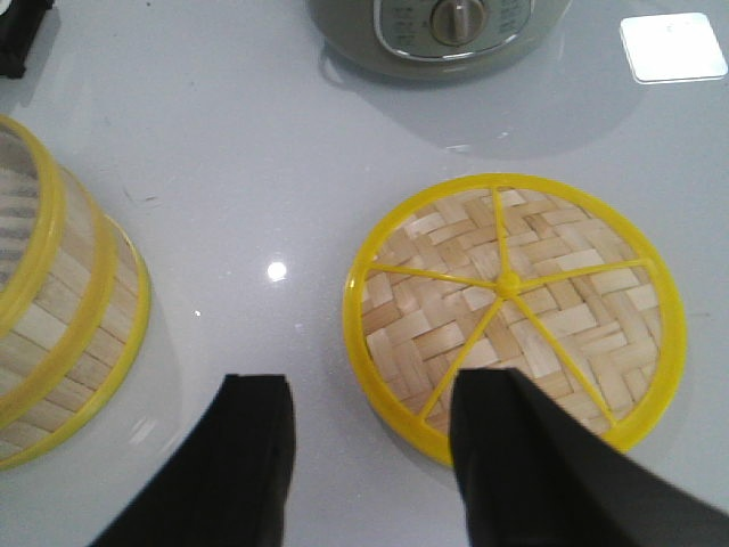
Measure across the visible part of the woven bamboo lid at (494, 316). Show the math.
Real span ≈ 21.9 cm
Edges: (344, 328), (679, 302)
Span in pixels = √((679 - 344)² + (328 - 302)²) = 336 px
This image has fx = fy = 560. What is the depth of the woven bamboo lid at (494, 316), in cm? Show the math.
Depth = focal length × real span / span in pixels = 560 × 21.9 / 336 = 36.5 cm
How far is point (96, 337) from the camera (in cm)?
36.7
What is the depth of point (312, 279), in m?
0.43
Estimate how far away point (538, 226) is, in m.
0.39
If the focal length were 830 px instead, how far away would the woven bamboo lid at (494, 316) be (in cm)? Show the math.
Depth = focal length × real span / span in pixels = 830 × 21.9 / 336 = 54.1 cm
